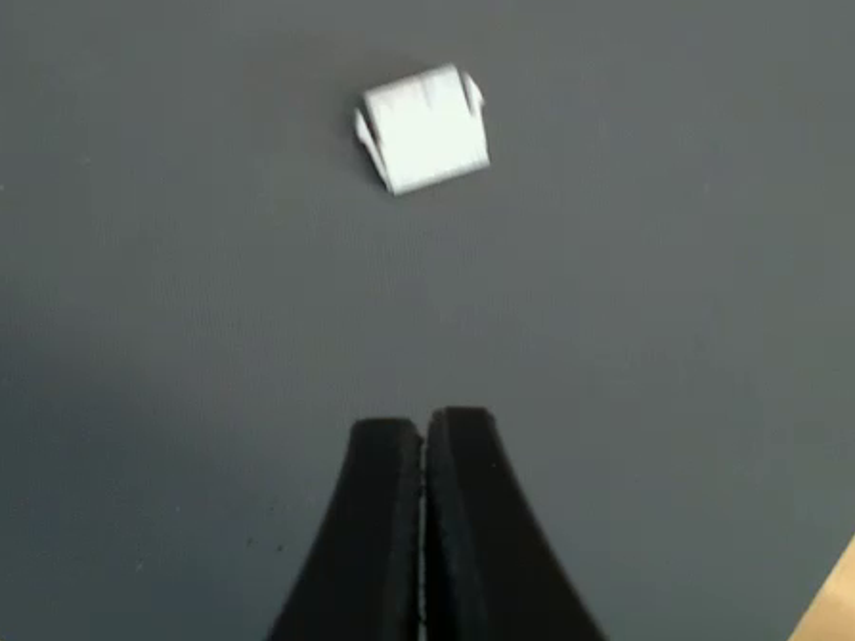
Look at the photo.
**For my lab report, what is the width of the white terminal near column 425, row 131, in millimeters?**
29

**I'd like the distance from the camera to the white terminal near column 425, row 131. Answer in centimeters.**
27.8

